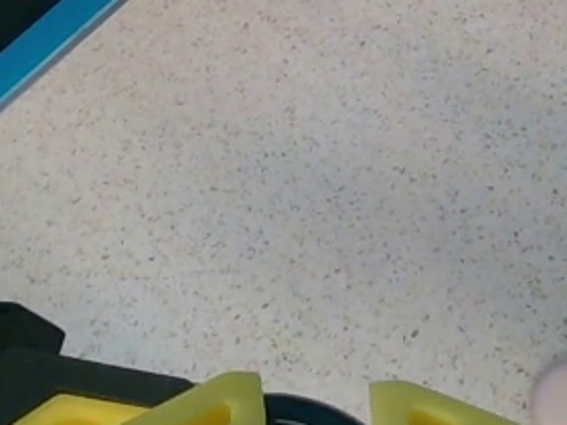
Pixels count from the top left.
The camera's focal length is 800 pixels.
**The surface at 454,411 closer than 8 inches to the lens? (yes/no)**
Yes.

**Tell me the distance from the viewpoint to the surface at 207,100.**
23.8 inches.

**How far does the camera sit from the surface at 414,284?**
19.0 inches.

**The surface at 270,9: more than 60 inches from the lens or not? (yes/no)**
No.

